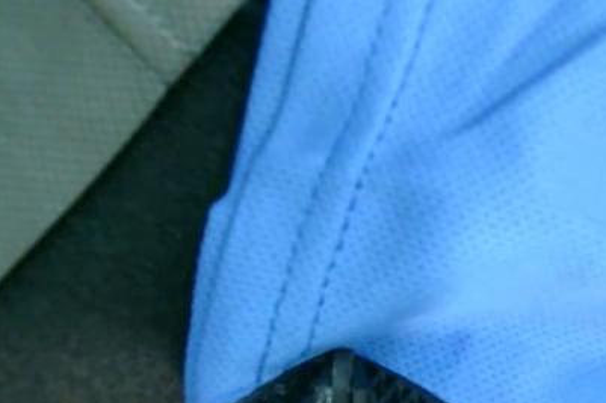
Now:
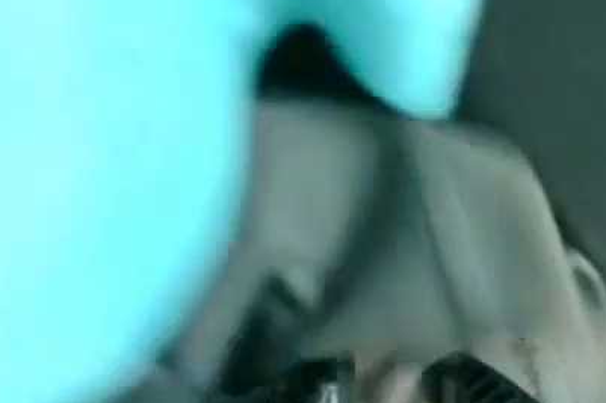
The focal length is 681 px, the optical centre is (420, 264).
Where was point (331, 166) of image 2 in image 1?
out of view
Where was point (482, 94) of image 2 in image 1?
out of view
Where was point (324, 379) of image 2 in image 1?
on the gripper
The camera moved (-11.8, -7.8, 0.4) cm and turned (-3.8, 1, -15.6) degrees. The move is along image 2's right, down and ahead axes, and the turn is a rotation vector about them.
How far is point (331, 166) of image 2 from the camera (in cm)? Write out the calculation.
Match in image 1: out of view, so can't triangulate
Estimated depth ≈ 12.3 cm
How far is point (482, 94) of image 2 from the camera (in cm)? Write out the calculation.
Match in image 1: out of view, so can't triangulate
Estimated depth ≈ 12.3 cm
